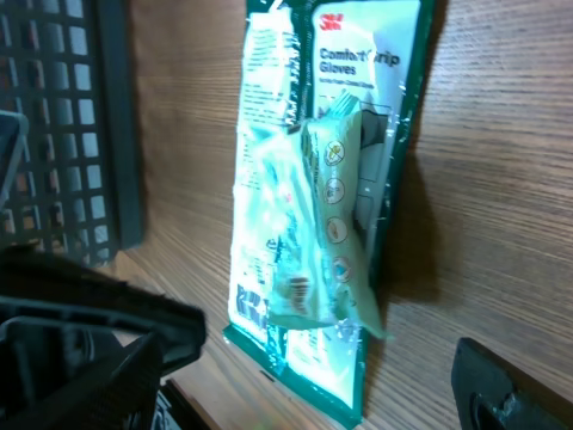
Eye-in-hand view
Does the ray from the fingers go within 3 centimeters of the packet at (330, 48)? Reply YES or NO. NO
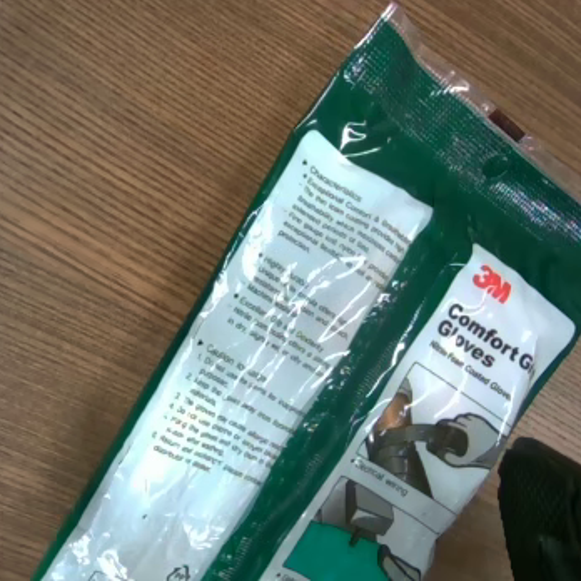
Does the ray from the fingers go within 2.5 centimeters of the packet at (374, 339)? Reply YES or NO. NO
